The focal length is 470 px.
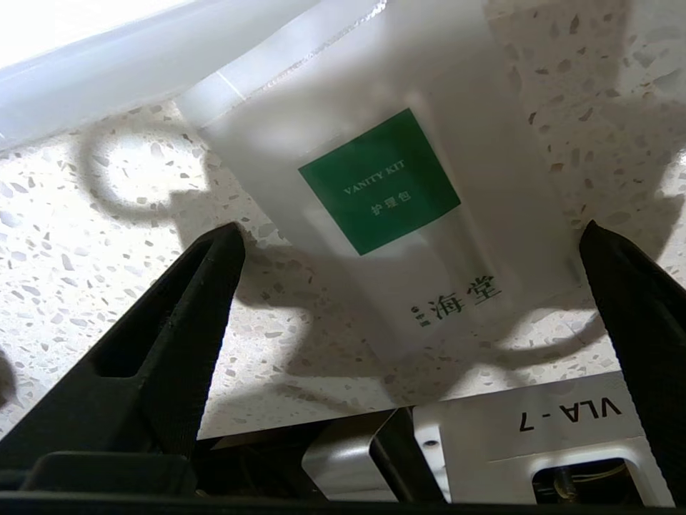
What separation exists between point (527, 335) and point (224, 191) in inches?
4.05

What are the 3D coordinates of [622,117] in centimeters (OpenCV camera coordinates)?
(6.3, -3.1, 10.0)

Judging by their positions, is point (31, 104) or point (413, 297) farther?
point (413, 297)

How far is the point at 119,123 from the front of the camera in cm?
11.0

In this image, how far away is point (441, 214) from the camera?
0.119 meters

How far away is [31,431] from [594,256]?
12.3 cm

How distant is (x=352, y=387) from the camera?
169 mm

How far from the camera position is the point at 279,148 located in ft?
0.364

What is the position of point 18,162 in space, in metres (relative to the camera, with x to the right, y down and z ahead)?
(-0.078, -0.023, 0.118)

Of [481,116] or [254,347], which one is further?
[254,347]

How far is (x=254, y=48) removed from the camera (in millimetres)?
98

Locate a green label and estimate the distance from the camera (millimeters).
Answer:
(379, 181), 114 millimeters

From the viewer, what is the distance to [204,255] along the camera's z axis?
0.394ft

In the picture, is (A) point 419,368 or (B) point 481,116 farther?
(A) point 419,368

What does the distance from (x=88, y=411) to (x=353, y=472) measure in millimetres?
289

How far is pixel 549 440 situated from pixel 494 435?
33mm

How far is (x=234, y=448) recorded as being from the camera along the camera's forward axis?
0.343m

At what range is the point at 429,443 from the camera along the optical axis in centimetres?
32.0
